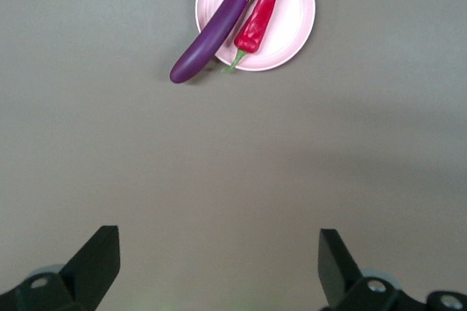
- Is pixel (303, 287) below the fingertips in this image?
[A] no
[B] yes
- [B]
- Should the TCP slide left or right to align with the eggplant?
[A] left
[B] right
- [A]
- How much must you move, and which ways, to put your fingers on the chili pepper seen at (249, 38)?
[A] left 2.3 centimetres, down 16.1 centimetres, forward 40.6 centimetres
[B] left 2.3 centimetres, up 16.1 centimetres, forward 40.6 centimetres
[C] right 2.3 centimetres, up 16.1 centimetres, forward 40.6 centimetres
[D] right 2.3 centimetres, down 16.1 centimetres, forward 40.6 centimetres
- [C]
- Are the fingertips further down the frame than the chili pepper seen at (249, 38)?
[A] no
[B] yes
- [B]
